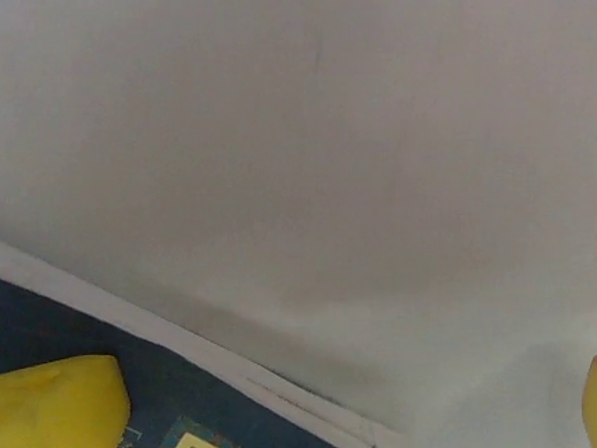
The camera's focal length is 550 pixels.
- the navy book at (57, 332) depth: 3.9 in.
- depth reading for pixel (458, 242): 3.8 in.
- range to pixel (551, 341): 4.1 in.
- pixel (47, 85) camera range: 3.3 in.
- sensor-to-pixel (129, 174) distance: 3.6 in.
- measured depth of pixel (111, 171): 3.5 in.
